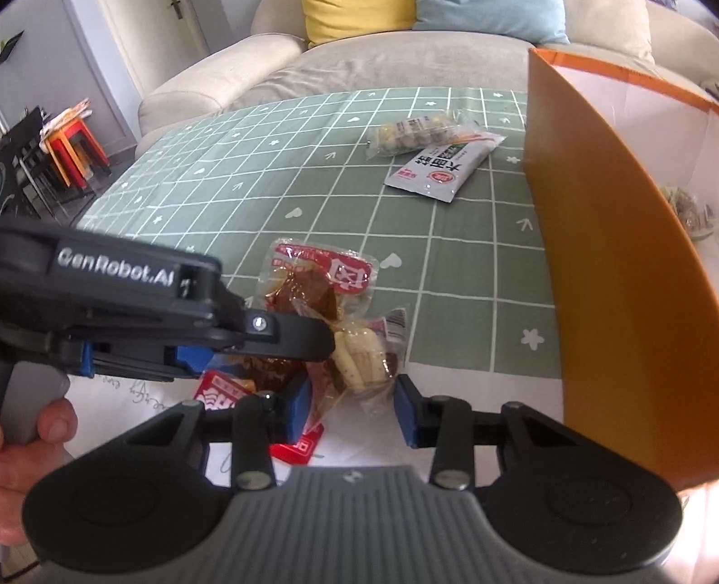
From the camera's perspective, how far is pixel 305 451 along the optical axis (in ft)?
0.506

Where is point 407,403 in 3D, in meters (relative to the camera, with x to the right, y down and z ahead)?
(0.015, 0.035, 0.104)

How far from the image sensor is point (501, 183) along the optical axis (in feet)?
0.869

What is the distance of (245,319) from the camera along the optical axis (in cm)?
10.8

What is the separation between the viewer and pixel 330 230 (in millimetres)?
261

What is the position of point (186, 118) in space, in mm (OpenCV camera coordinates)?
(-416, -426, 669)

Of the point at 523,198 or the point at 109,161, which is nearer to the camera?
the point at 523,198

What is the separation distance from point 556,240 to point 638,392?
0.127m

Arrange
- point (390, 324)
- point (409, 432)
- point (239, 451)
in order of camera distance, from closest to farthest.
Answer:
1. point (239, 451)
2. point (409, 432)
3. point (390, 324)

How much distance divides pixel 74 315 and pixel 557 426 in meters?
0.131

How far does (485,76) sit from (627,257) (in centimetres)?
53.1

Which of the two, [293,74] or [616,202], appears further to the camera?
[293,74]

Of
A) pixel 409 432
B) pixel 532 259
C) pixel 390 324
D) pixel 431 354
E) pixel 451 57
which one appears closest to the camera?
pixel 409 432

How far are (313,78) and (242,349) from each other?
64.4 cm

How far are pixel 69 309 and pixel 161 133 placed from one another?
0.837 metres

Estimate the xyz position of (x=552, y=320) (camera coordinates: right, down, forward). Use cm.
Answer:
(11.4, 1.6, 17.8)

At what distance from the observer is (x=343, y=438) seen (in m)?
0.160

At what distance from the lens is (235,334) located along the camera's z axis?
102 millimetres

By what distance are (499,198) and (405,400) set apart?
20.9 centimetres

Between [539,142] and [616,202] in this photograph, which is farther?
[539,142]

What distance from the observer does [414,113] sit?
37.9cm

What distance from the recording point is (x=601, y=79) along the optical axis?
0.615 feet

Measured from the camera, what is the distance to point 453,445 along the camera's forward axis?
0.068 m
